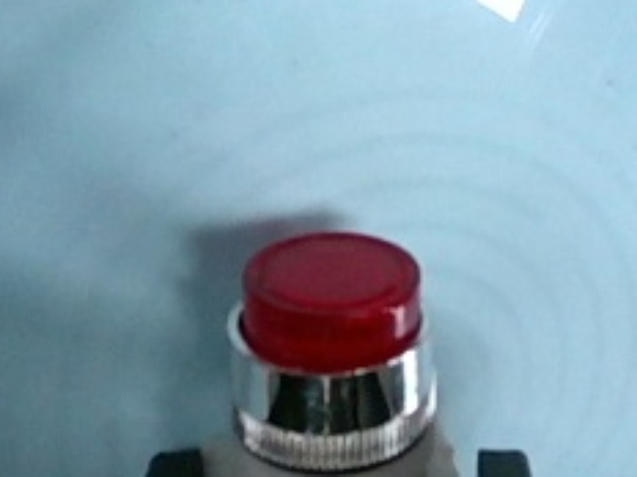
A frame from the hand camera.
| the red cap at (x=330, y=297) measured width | 0.021 meters |
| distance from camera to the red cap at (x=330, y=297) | 0.130 meters |
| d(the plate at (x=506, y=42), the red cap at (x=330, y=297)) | 0.045 meters |
